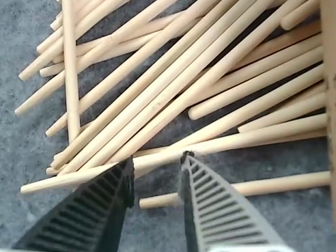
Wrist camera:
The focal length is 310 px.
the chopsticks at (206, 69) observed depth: 136 millimetres.
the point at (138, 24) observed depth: 139 millimetres.
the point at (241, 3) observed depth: 134 millimetres.
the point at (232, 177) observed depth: 139 millimetres.
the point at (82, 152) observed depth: 134 millimetres.
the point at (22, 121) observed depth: 152 millimetres.
